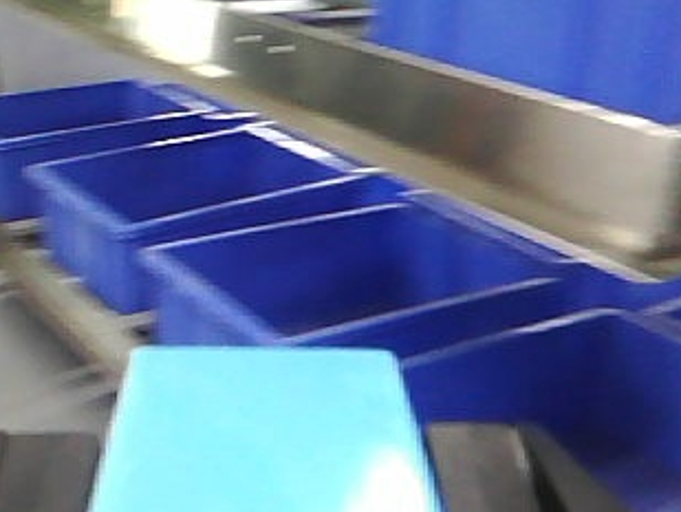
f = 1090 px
Query: From this vantage point, how far off is the light-blue block at x=261, y=460?
a) 0.10 m
b) 0.17 m
Result: a
Query: Depth to the point at x=468, y=409, please.
a) 1.41 m
b) 0.65 m
c) 0.30 m
d) 0.14 m
Result: a
Query: By what amount is the point at x=49, y=254 deeper than the point at x=263, y=352?
a) 3.09 m
b) 1.82 m
Result: b
Query: Depth comparison between the point at x=468, y=16 and the point at x=214, y=131: which is farther?
a) the point at x=214, y=131
b) the point at x=468, y=16
Result: a
